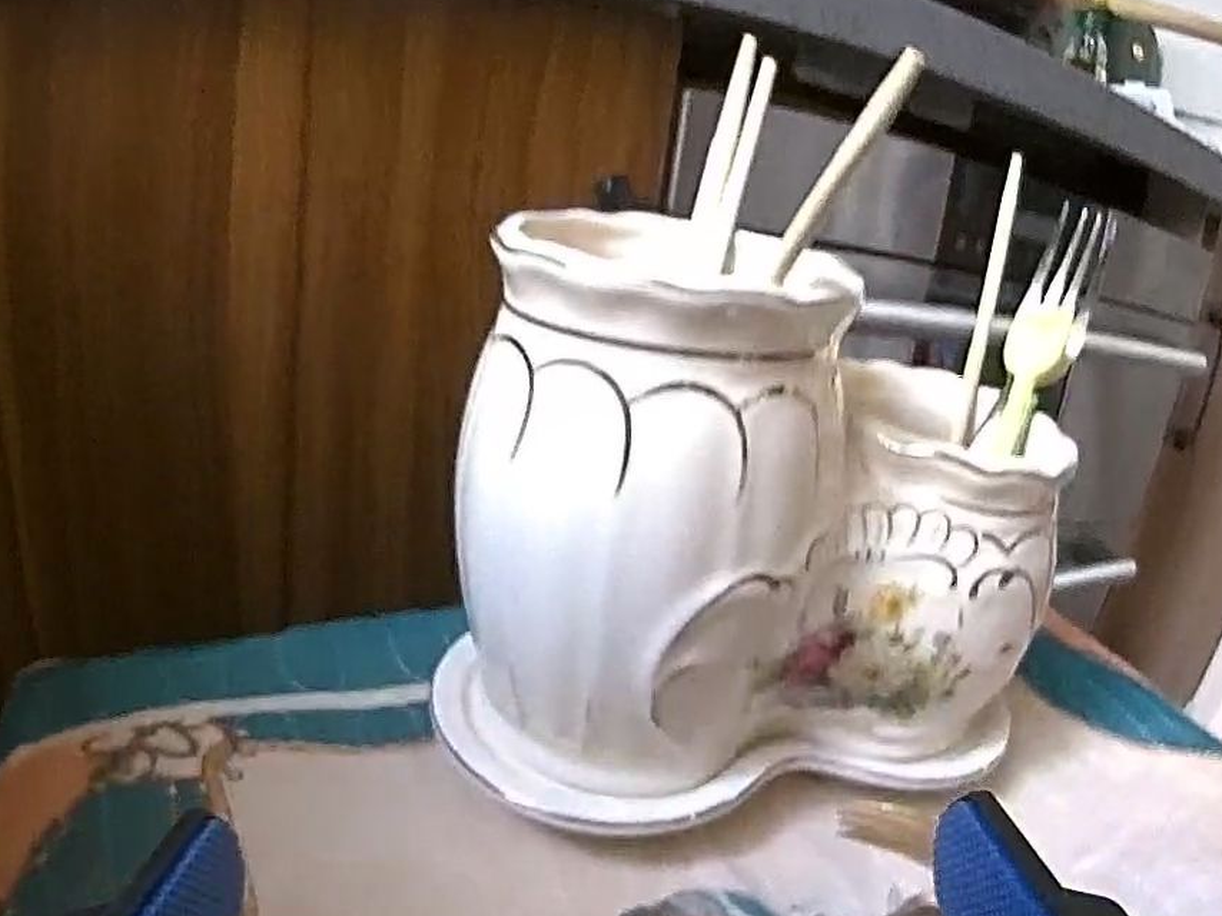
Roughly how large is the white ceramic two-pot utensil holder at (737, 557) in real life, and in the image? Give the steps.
Actual size ≈ 14.3 cm
Edge pixels: (705, 816), (800, 256)
Size in the image = √((800 − 705)² + (816 − 256)²) = 568 px
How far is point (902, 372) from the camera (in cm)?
26.2
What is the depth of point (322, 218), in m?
0.366
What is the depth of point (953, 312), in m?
0.493
